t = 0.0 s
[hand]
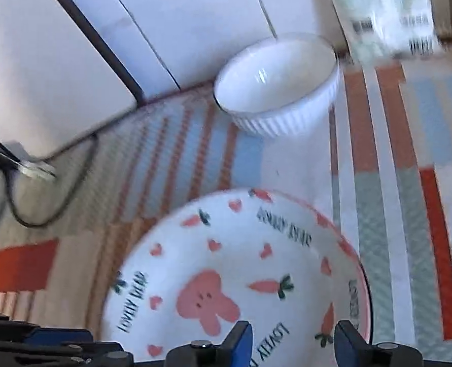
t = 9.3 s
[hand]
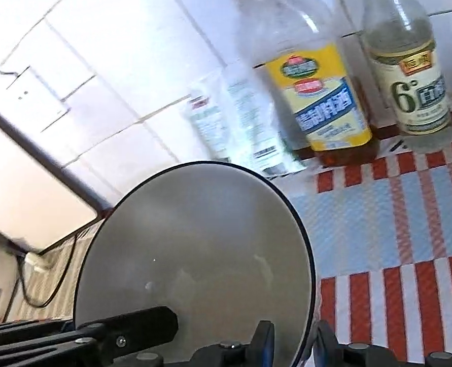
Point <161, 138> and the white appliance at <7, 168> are 30.5 centimeters apart.
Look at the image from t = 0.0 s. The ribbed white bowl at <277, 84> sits 37.5 centimeters from the camera.
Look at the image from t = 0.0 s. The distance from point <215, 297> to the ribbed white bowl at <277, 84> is 22.1 centimeters.
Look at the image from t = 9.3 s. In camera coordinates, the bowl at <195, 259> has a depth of 17.1 centimeters.
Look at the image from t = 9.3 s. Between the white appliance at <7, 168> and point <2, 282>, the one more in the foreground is the white appliance at <7, 168>.
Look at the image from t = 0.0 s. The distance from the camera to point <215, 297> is 26.8 centimeters.
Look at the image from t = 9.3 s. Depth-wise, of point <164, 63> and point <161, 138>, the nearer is point <164, 63>.
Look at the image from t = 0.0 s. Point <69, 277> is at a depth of 40.1 centimeters.
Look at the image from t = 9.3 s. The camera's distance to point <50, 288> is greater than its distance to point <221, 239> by 49.7 centimeters.
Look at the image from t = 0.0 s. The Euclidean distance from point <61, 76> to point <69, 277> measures 26.9 centimeters.
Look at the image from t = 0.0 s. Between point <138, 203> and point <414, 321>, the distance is 30.4 centimeters.
